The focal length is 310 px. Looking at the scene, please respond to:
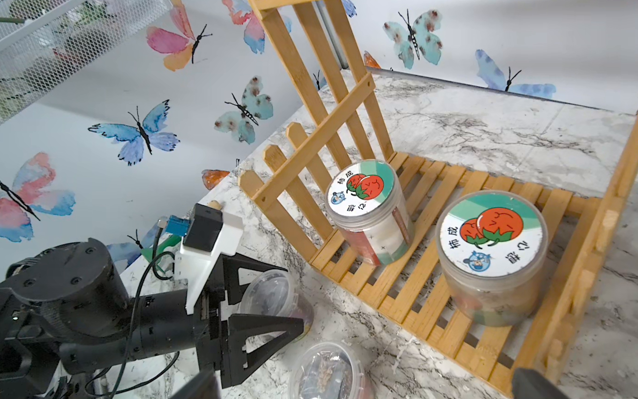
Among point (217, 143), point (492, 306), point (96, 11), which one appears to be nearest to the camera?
point (492, 306)

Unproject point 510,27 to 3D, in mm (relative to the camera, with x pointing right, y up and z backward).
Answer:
(279, 232, -426)

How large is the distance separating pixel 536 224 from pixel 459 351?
13.1cm

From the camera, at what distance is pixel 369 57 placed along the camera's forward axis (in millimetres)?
713

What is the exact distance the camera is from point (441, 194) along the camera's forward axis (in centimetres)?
38.4

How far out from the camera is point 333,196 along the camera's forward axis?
33.9 centimetres

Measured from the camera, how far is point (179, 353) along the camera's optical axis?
45.0cm

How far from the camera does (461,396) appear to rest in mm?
260

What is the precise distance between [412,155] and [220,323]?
347 mm

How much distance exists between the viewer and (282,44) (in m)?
0.31

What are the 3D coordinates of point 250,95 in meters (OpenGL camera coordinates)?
(-0.150, 0.222, -0.751)

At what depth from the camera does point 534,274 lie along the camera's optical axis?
0.20 metres

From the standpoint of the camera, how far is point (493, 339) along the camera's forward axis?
25.8 centimetres

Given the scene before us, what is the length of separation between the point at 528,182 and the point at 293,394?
32.9 cm

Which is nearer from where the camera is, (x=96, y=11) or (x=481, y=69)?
(x=96, y=11)

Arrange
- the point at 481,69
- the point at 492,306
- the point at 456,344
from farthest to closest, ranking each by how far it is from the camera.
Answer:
1. the point at 481,69
2. the point at 456,344
3. the point at 492,306

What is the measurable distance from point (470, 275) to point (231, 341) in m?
0.21

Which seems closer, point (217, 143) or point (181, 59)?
point (181, 59)

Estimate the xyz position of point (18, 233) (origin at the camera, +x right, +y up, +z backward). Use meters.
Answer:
(-0.518, -0.059, -0.610)

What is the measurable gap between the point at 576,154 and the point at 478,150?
116 millimetres

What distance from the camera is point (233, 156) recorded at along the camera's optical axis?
2.539 feet

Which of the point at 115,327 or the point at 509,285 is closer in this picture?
the point at 509,285

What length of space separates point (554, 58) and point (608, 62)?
64mm
